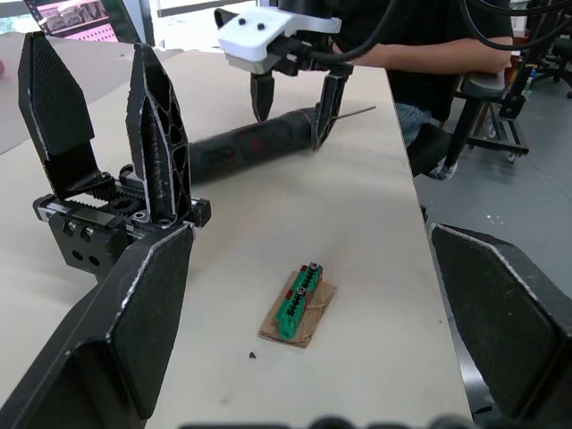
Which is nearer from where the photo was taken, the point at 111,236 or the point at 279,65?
the point at 111,236

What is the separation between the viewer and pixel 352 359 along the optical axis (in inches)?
7.25

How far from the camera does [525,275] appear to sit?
6.7 cm

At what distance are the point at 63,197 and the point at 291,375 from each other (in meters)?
0.15

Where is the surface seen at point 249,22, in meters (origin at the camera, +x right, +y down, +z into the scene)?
(-0.026, -0.143, 0.260)

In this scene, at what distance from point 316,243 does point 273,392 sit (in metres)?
0.11

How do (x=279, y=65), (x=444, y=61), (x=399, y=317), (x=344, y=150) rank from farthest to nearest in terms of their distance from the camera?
(x=444, y=61)
(x=344, y=150)
(x=279, y=65)
(x=399, y=317)

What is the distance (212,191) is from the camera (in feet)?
0.99

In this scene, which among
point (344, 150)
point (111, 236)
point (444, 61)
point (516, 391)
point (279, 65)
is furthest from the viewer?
point (444, 61)

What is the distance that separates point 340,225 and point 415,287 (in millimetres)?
73

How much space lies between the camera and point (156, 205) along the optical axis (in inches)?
6.36

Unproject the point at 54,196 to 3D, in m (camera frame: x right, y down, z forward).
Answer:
(-0.120, -0.009, 0.180)

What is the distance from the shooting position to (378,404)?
16.7 centimetres

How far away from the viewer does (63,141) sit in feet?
0.54

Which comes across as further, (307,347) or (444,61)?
(444,61)

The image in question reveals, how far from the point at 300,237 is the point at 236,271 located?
0.06m

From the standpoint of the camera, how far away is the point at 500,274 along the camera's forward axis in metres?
0.07

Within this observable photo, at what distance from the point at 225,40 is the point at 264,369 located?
0.22 metres

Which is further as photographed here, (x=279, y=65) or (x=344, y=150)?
(x=344, y=150)

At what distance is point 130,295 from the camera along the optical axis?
0.06 m

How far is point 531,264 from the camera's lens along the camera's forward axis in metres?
0.07

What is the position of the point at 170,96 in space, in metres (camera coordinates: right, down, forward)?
(-0.049, -0.050, 0.149)

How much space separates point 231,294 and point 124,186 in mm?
88
